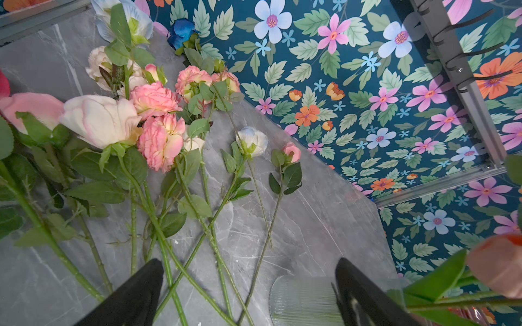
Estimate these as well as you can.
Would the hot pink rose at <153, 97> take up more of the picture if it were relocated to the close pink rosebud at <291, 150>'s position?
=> no
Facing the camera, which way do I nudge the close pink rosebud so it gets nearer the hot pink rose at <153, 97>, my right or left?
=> right
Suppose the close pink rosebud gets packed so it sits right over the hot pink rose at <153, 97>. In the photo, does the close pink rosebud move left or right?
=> left
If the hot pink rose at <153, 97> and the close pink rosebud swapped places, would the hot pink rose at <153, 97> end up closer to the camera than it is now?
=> no
